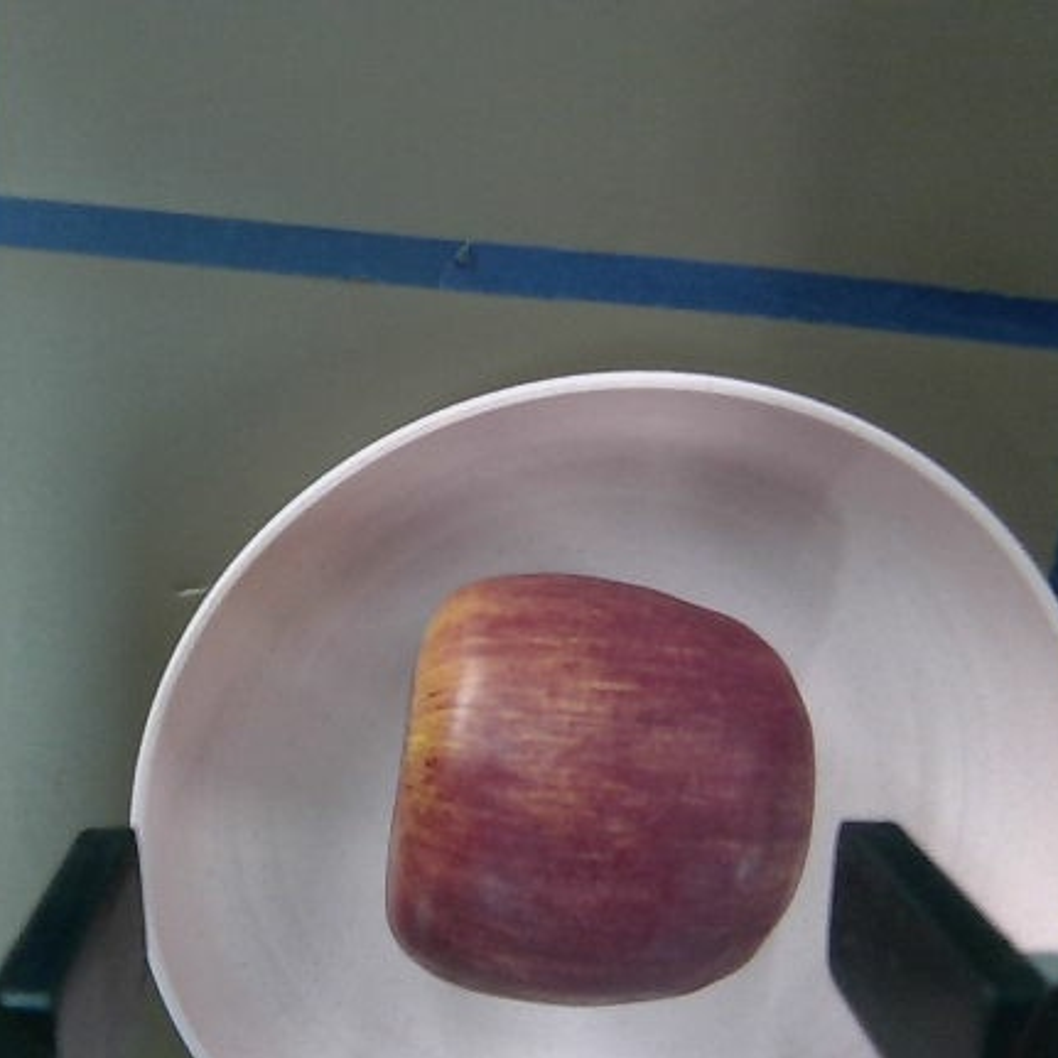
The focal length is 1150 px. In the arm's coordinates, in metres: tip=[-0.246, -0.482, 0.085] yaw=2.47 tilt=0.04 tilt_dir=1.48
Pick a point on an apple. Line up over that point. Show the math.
Apple: at (607, 784)
Where the gripper would land: (475, 813)
Error right in the picture ≈ 0.020 m
Error up in the picture ≈ 0.004 m
Picture right, in the arm's axes = (cos(yaw), sin(yaw)) = (cos(2.47), sin(2.47)) = (-0.783, 0.622)
Picture up, in the arm's axes = (-sin(yaw), cos(yaw)) = (-0.622, -0.783)
Move = error right * picture right + error up * picture up = 0.020 * (-0.783, 0.622) + 0.004 * (-0.622, -0.783) = (-0.018, 0.009) m
Target = tip + move = (-0.246, -0.482) + (-0.018, 0.009) = (-0.264, -0.473) m
Length of the move = sqrt((-0.018)^2 + 0.009^2) = 0.02012 m
Lined up to begin with (within 0.02 m)? 0.02012 >= 0.02, so no
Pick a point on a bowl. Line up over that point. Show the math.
Bowl: at (737, 497)
Where the gripper would land: (475, 813)
Error right in the picture ≈ 0.056 m
Error up in the picture ≈ 0.037 m
Picture right, in the arm's axes = (cos(yaw), sin(yaw)) = (cos(2.47), sin(2.47)) = (-0.783, 0.622)
Picture up, in the arm's axes = (-sin(yaw), cos(yaw)) = (-0.622, -0.783)
Move = error right * picture right + error up * picture up = 0.056 * (-0.783, 0.622) + 0.037 * (-0.622, -0.783) = (-0.067, 0.006) m
Target = tip + move = (-0.246, -0.482) + (-0.067, 0.006) = (-0.313, -0.476) m
Length of the move = sqrt((-0.067)^2 + 0.006^2) = 0.067 m
Lined up to begin with (within 0.02 m)? 0.067 >= 0.02, so no
